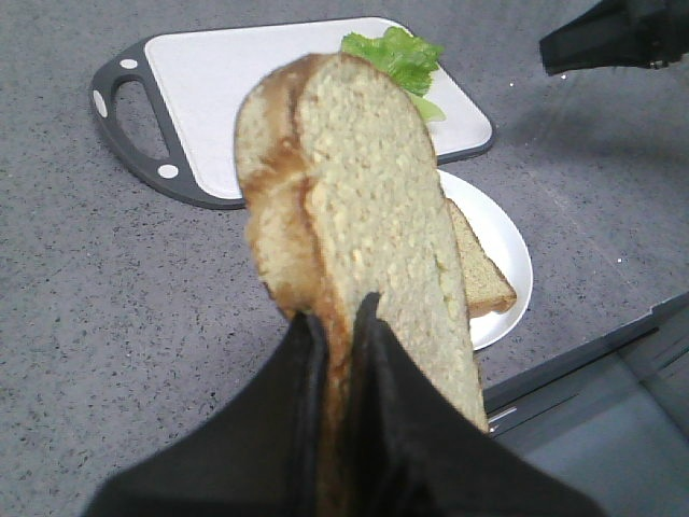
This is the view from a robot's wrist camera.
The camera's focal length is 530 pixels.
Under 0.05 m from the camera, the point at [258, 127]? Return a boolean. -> false
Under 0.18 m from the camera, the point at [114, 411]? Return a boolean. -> false
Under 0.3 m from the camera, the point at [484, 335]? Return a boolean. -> false
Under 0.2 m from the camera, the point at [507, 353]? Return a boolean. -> false
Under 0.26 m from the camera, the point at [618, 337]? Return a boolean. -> false
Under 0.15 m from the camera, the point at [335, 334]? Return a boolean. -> true
